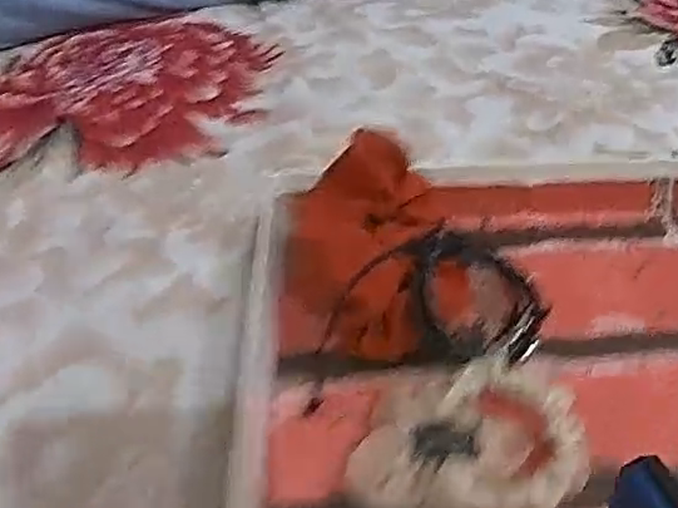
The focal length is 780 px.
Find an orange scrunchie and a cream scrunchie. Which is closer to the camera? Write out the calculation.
Orange scrunchie: pixel (367, 203), depth ~ 33.8 cm
Cream scrunchie: pixel (438, 463), depth ~ 25.7 cm
Comparison: 25.7 < 33.8
Closer: cream scrunchie
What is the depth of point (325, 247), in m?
0.324
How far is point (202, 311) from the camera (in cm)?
36.0
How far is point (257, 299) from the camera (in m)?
0.319
